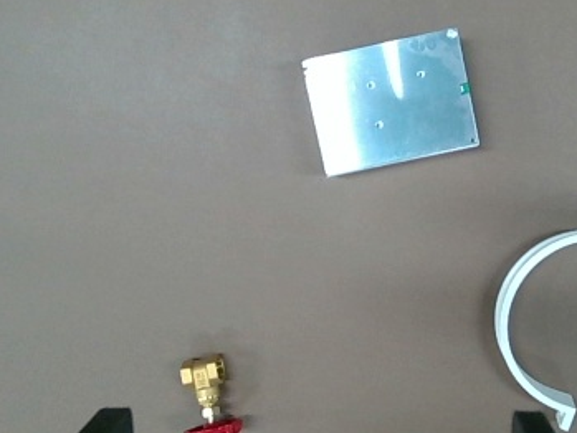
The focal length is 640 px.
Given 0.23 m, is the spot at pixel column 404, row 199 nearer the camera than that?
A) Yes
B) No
B
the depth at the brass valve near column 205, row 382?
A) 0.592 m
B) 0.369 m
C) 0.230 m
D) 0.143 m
A
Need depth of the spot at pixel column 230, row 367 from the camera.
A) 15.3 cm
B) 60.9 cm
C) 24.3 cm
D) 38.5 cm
B
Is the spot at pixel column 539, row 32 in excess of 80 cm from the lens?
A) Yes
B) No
B
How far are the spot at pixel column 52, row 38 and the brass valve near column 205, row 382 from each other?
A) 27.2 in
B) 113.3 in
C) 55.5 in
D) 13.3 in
D
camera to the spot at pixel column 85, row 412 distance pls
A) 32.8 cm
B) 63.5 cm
B
